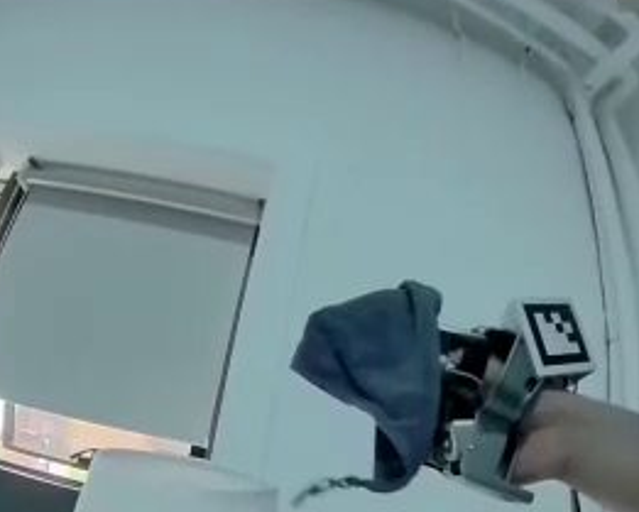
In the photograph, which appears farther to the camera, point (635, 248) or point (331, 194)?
point (635, 248)

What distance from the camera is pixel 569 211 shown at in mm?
1164

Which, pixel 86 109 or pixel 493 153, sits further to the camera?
pixel 493 153

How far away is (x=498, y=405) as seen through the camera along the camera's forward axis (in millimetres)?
222

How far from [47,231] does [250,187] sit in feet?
1.896

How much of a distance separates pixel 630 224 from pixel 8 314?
81.13 inches

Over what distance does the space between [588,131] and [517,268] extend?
918mm

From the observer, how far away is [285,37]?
117.9 cm

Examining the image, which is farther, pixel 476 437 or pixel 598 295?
pixel 598 295

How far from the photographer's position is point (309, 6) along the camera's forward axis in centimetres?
130.7

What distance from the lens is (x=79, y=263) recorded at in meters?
0.890

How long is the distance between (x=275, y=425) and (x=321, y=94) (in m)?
0.909

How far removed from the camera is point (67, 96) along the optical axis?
908 millimetres

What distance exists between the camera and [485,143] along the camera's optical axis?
46.53 inches

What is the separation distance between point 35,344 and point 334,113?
99.6cm

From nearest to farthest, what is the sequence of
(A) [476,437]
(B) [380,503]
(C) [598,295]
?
(A) [476,437] → (B) [380,503] → (C) [598,295]

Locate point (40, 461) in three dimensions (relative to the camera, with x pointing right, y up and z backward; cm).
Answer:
(-89.3, -59.3, -87.5)

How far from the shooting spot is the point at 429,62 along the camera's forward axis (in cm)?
131.5

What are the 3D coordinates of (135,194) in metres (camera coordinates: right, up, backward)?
(-0.501, 0.184, -0.985)

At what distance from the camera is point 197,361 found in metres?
0.830

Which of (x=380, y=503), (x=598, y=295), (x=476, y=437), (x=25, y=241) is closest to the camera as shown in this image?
(x=476, y=437)

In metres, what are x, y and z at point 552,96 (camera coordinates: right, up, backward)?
(1.008, 0.752, -1.494)

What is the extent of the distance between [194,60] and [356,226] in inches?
27.38
